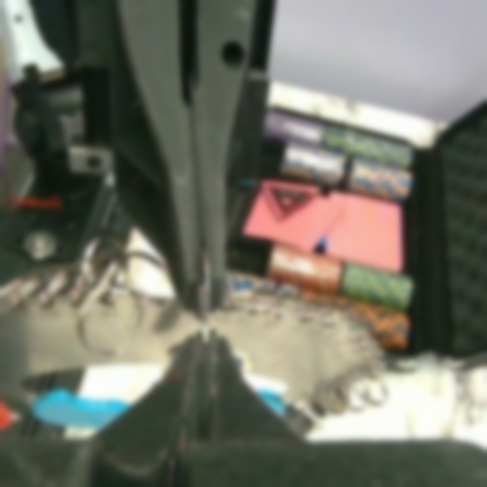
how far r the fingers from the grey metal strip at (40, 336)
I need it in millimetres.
57 millimetres
